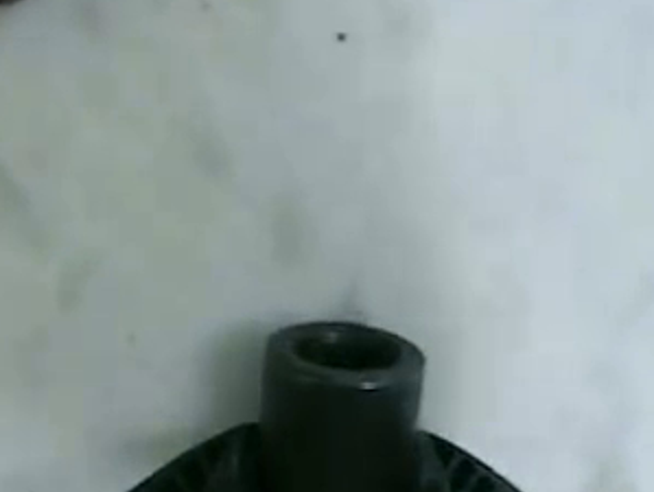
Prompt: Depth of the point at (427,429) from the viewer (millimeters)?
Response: 122 mm

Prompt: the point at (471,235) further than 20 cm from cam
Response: no

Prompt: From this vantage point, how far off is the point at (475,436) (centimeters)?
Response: 12.3 cm

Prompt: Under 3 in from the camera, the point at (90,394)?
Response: no

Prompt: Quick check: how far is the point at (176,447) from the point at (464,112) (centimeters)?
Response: 5.4 cm

